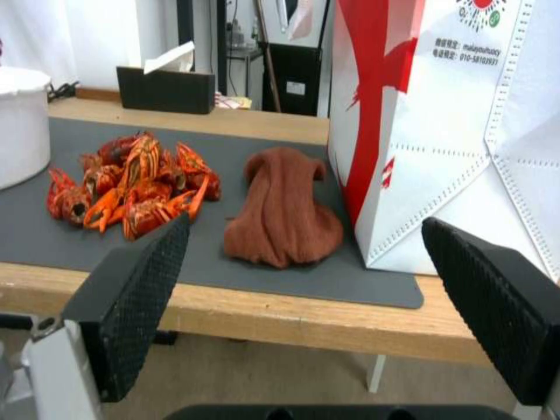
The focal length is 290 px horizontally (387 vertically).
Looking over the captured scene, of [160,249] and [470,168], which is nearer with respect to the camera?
[160,249]

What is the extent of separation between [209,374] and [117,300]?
114.9cm

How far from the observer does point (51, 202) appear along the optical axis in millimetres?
321

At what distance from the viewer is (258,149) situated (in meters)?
0.571

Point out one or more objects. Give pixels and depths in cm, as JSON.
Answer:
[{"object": "takeout bag", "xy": [444, 128], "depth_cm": 24.7}, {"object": "rust-red towel", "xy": [283, 210], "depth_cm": 28.8}]

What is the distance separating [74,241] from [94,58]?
28.07 inches

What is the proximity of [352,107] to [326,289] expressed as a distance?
167mm

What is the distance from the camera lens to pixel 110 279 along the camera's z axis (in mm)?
77

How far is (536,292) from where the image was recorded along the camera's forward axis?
76 mm

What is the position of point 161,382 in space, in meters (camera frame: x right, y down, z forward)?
(-0.448, 0.484, 1.059)

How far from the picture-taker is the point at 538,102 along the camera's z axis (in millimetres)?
246

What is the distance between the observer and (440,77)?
23.3 centimetres

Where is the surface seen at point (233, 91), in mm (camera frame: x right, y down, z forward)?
(-316, -597, 1904)

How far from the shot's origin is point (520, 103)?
0.805 ft

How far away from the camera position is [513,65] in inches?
9.23

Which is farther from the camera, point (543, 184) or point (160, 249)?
point (543, 184)

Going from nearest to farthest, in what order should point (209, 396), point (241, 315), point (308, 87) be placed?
point (241, 315)
point (209, 396)
point (308, 87)

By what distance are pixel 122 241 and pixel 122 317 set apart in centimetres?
25.9
